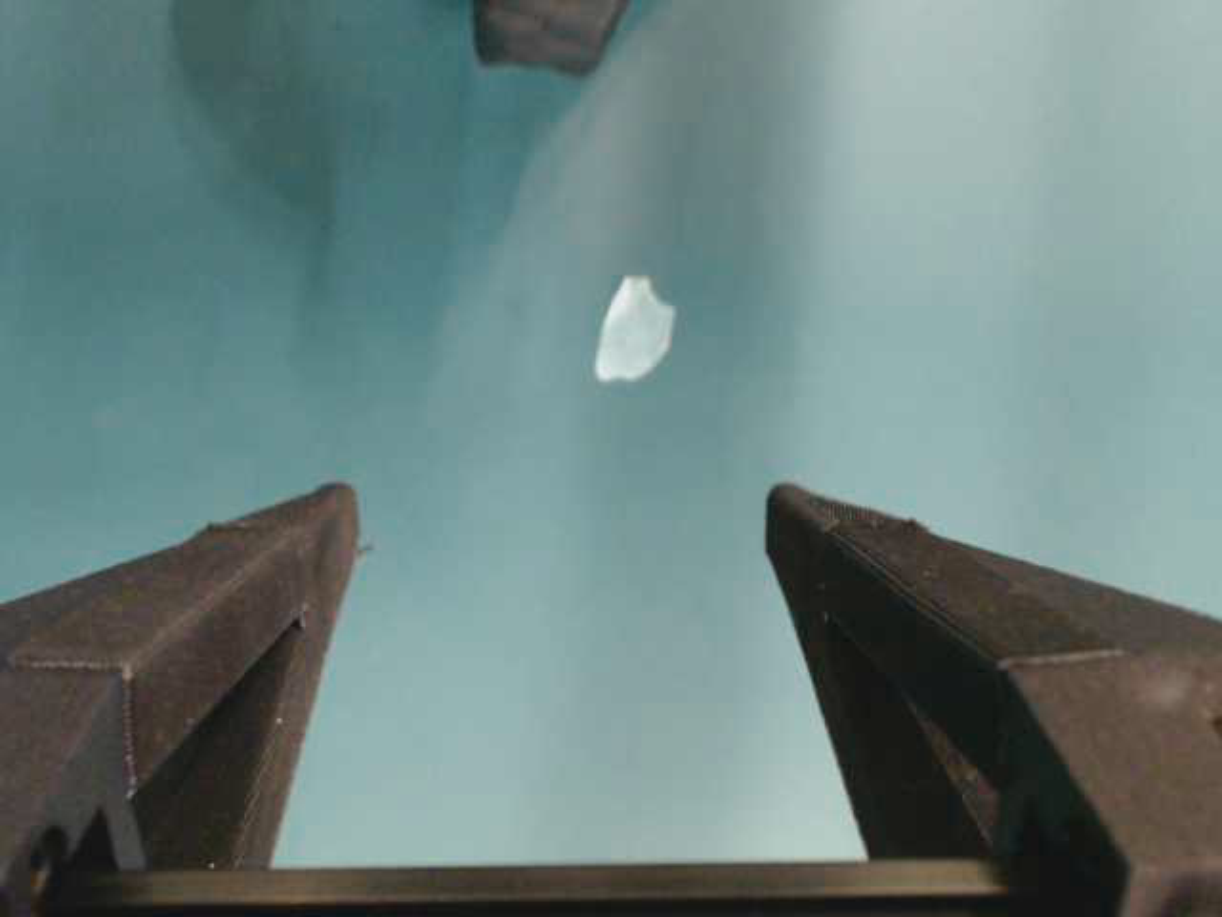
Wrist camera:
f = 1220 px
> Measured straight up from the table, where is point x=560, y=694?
0.0 inches
